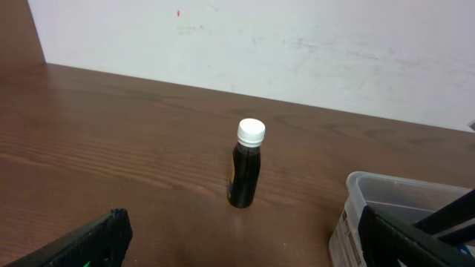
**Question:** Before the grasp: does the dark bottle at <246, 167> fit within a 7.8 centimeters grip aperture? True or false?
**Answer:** True.

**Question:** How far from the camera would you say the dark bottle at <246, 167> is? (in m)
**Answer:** Approximately 0.276 meters.

